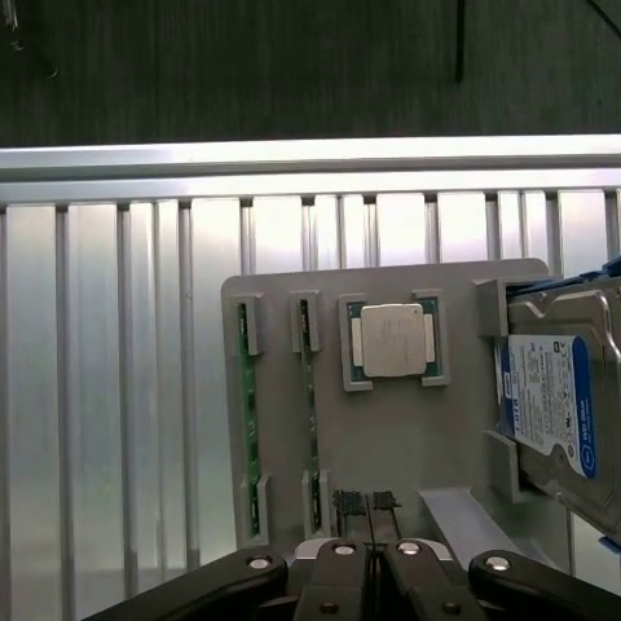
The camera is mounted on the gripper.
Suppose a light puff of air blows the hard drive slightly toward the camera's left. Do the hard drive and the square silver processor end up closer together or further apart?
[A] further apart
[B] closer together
B
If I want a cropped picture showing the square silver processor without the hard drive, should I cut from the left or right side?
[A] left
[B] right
B
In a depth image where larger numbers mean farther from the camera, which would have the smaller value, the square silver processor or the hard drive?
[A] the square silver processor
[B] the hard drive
B
